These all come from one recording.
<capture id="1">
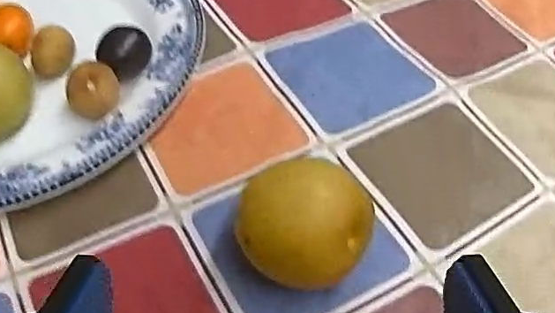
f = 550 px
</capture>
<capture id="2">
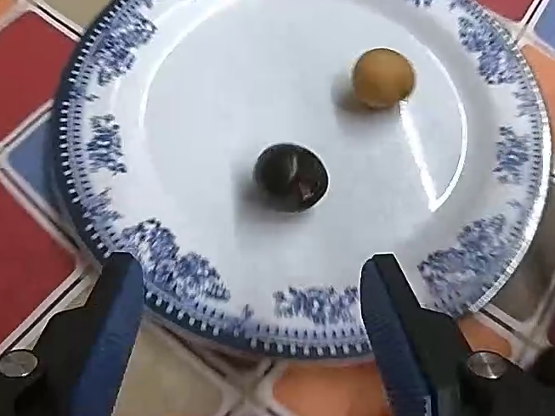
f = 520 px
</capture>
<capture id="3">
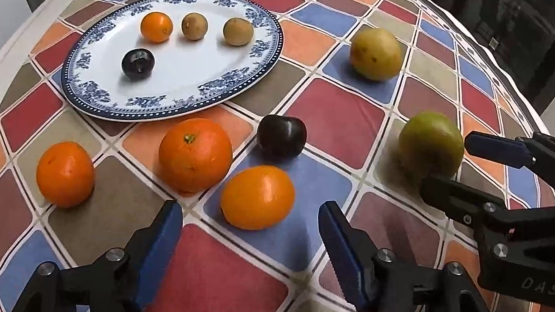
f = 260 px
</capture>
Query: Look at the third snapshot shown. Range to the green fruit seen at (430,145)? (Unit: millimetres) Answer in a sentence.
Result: Its depth is about 127 millimetres.
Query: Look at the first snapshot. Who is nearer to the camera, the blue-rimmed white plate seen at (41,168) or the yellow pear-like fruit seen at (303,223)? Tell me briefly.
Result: Should be the yellow pear-like fruit.
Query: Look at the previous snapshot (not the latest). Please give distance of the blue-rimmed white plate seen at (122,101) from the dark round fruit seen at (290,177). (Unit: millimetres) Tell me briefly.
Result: Best guess: 85 millimetres.
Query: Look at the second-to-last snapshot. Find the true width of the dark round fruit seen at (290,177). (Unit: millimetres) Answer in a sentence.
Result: I'd say 27 millimetres.
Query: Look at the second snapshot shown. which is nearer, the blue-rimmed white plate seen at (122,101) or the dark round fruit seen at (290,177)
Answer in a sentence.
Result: The dark round fruit is the nearer one.
